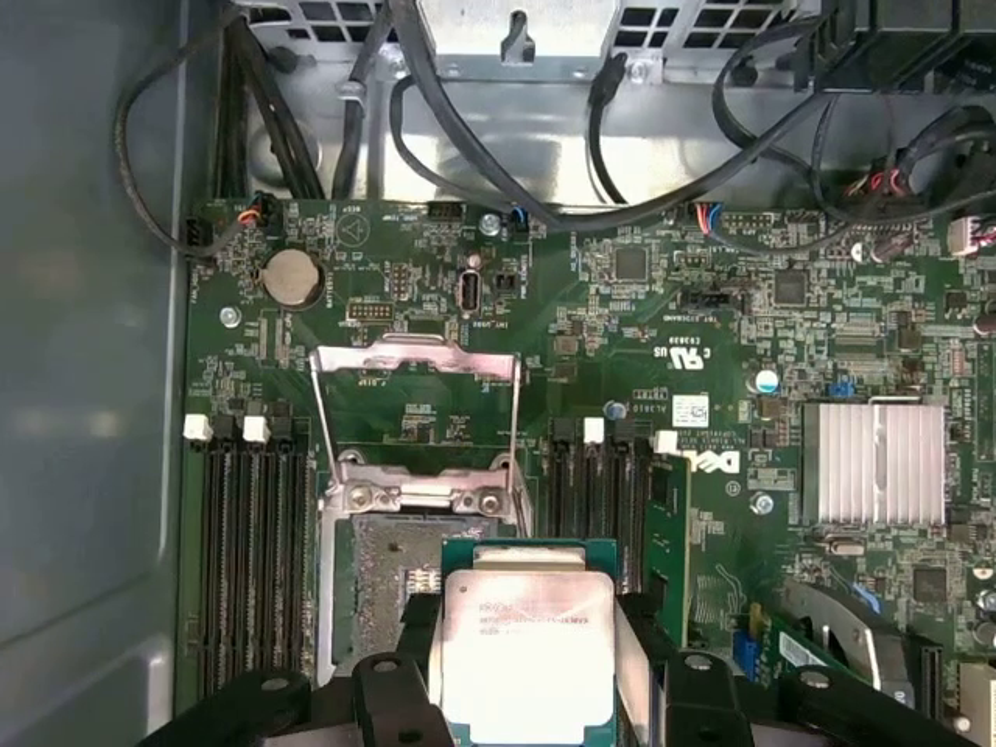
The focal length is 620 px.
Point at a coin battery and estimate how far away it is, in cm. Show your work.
Location: (288, 276)
Opposite edges: (271, 257), (314, 300)
Size in pixels = sqrt((314 - 271)^2 + (300 - 257)^2) = 61 px
True size: about 2.2 cm
Distance = focal length * true size / size in pixels = 620 * 2.2 / 61 = 22.4 cm
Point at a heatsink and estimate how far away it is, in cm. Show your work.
Location: (872, 461)
Opposite edges: (803, 464), (945, 464)
Size in pixels = 945 - 803 = 142 px
True size: about 4.9 cm
Distance = focal length * true size / size in pixels = 620 * 4.9 / 142 = 21.4 cm
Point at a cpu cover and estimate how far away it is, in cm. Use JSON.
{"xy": [413, 352], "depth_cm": 22.2}
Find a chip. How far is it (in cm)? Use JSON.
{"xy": [526, 652], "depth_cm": 15.5}
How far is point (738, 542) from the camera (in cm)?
22.1
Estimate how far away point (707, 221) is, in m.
0.206
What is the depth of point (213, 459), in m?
0.220
